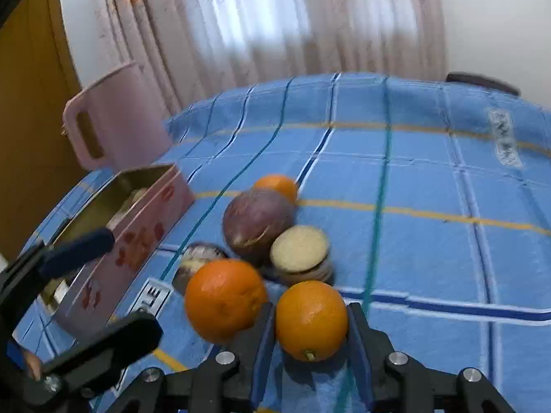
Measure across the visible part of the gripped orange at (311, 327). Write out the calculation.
True span ≈ 3.8 cm
Opposite edges: (311, 280), (311, 362)
Span in the image = 362 - 280 = 82 px
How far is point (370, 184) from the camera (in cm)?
21.4
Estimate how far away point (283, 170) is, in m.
0.256
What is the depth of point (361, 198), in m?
0.202
